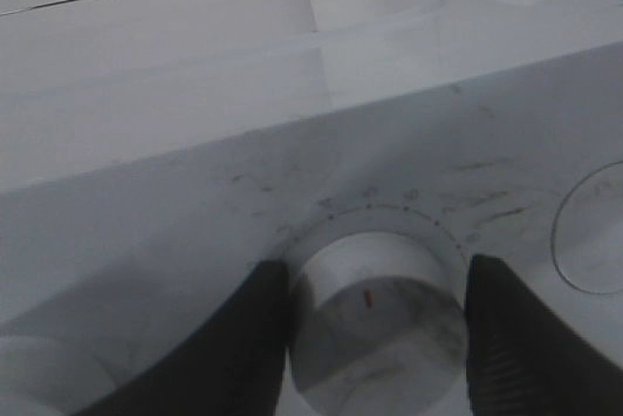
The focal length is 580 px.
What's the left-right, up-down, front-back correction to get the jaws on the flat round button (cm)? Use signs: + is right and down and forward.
6.0, -0.1, 2.7
